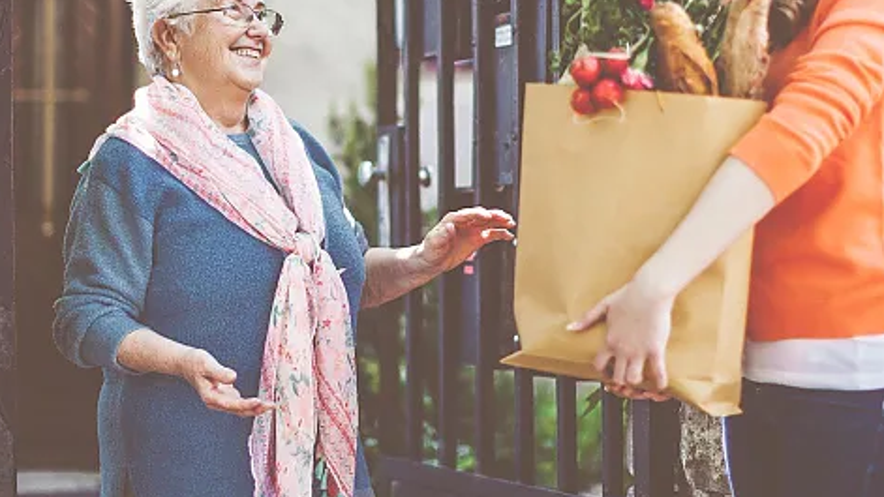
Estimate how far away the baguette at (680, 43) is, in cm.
225.8
